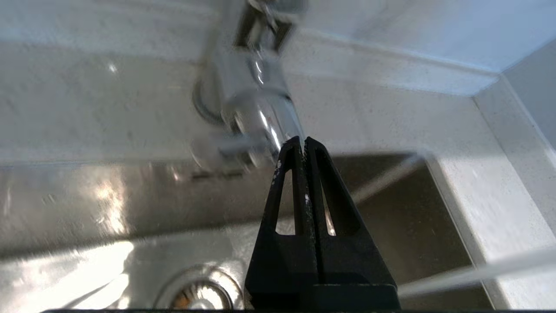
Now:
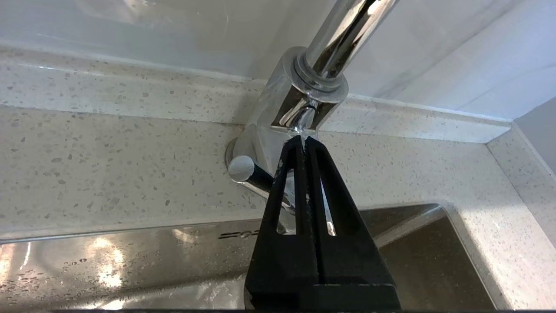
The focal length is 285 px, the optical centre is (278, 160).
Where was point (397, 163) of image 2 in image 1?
[377, 111]
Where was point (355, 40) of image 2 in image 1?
out of view
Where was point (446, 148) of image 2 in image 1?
[430, 99]
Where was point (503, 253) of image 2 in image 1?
[478, 200]
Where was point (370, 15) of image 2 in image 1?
out of view
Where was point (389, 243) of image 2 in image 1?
[371, 195]
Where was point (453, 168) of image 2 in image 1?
[436, 118]
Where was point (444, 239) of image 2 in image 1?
[421, 186]
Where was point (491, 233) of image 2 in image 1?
[469, 181]
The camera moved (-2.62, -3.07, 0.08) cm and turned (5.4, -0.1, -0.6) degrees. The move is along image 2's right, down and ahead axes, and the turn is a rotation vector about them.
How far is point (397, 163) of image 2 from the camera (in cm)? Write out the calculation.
Match in image 1: (377, 111)
Lens distortion: small
With the camera's turn undone = (377, 111) rotated by (-5.4, 0.1, 0.6) degrees = (377, 139)
Shift in y = 139 - 163 = -24 px
Pixels from centre = 139 - 160 = -21 px
Depth = (focal length * move down - pixels from centre * move ahead) / shift = (285 * (-3.07) - (-21) * 0.08) / (-24) = (-874.95 - (-1.68)) / (-24) = -873.27 / (-24) = 36.4 cm
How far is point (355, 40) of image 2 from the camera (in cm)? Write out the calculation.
Match in image 1: out of view, so can't triangulate
Estimated depth: about 14.8 cm
